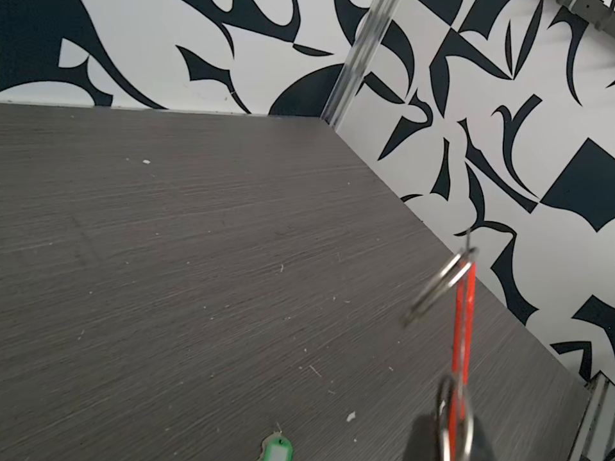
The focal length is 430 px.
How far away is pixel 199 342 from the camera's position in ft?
1.513

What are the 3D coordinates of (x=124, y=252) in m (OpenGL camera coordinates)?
(-0.169, -0.017, -0.510)

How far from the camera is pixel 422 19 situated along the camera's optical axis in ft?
2.624

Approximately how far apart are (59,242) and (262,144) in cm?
34.7

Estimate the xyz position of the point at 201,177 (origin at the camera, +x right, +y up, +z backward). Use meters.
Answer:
(-0.129, 0.069, -0.644)

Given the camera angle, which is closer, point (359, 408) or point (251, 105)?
point (359, 408)

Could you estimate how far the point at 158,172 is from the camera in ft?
2.034

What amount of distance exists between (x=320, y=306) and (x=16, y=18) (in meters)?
0.454

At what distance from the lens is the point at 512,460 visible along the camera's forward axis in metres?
0.470

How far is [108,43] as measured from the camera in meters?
0.659

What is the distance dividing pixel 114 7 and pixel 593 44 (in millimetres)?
682

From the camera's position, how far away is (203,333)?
0.470 metres

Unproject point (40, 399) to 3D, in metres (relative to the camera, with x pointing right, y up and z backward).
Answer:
(-0.177, -0.110, -0.389)

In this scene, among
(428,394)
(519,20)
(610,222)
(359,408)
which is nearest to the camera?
(359,408)

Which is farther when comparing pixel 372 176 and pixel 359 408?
pixel 372 176

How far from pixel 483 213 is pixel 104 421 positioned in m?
0.621

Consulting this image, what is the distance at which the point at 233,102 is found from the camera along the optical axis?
0.829 metres

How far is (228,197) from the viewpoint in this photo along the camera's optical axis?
0.634m

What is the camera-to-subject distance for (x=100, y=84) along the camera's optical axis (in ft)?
2.262

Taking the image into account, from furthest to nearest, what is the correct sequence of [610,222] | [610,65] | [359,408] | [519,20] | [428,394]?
[519,20] → [610,222] → [610,65] → [428,394] → [359,408]

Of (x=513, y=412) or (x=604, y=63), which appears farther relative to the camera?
(x=604, y=63)

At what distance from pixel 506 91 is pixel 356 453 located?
59.0 centimetres

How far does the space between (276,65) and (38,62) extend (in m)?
0.335
